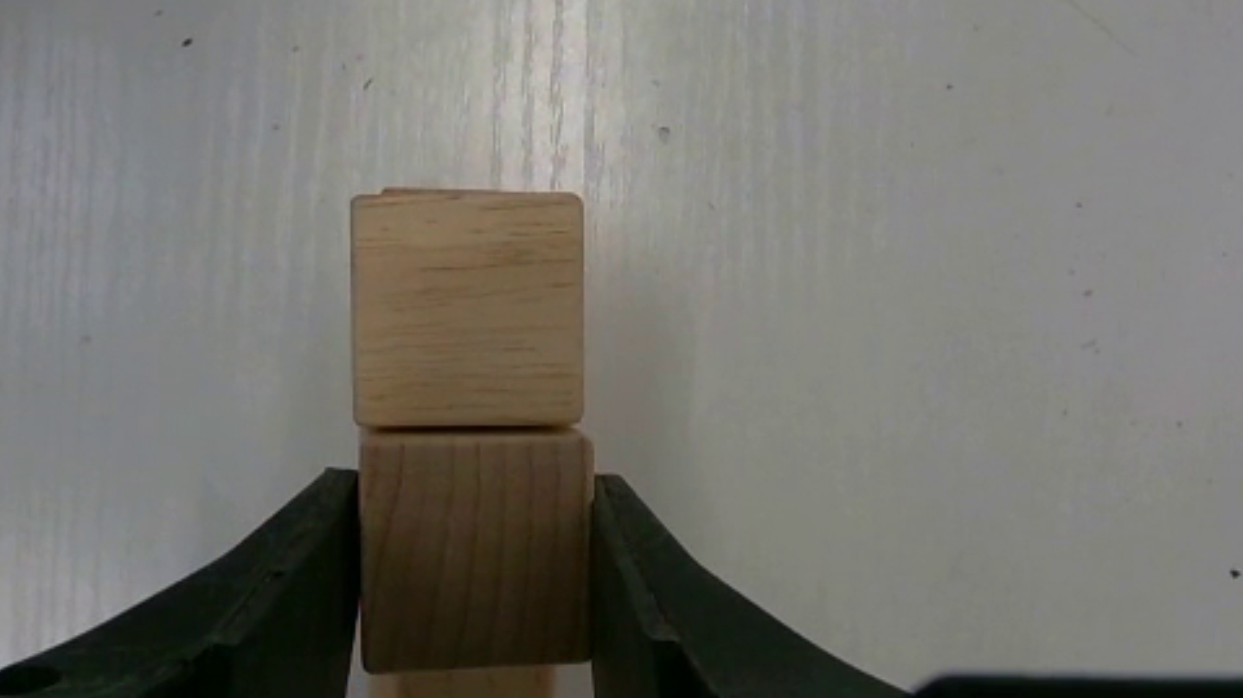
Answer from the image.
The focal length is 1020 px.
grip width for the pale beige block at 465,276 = 0.029 m.
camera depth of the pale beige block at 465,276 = 0.128 m.
